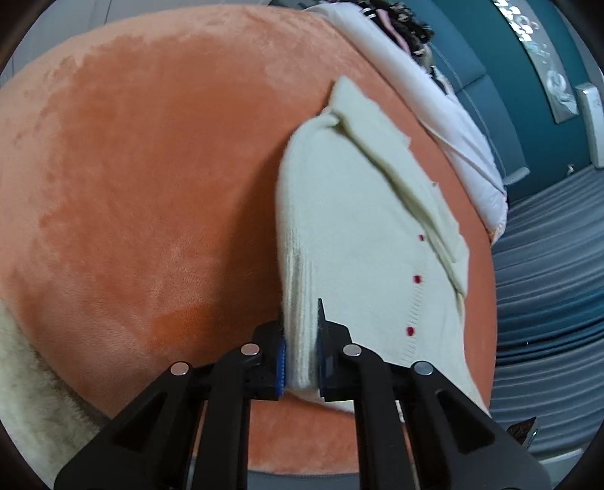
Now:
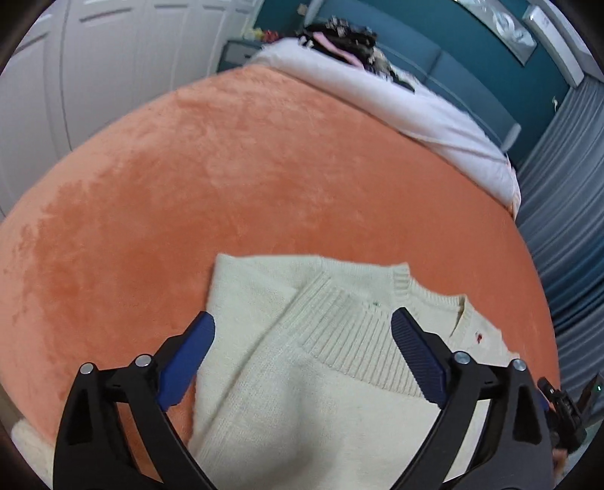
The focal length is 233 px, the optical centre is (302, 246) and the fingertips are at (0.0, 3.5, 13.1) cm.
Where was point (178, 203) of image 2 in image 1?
[237, 82]
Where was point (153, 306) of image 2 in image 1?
[194, 150]
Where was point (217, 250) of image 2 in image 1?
[265, 129]
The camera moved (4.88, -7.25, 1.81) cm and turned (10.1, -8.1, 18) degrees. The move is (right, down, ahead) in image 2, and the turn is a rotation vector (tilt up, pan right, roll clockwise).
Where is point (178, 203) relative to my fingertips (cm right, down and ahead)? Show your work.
Match in image 1: (237, 82)
Lens distortion: too large to triangulate
Estimated depth ≈ 23.1 cm
Right of the camera ≈ -13.8 cm
Down from the camera ≈ -4.8 cm
From the fingertips = (right, down, depth) − fingertips = (-13.8, -4.8, 23.1) − (0.0, 3.5, 13.1) = (-13.8, -8.3, 10.0) cm
If I closed now, would that point be between the fingertips? no
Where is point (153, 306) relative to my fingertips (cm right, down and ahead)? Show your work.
Match in image 1: (194, 150)
Lens distortion: too large to triangulate
Estimated depth ≈ 16.3 cm
Right of the camera ≈ -12.6 cm
Down from the camera ≈ 5.1 cm
From the fingertips = (right, down, depth) − fingertips = (-12.6, 5.1, 16.3) − (0.0, 3.5, 13.1) = (-12.6, 1.6, 3.2) cm
If I closed now, would that point be between the fingertips? no
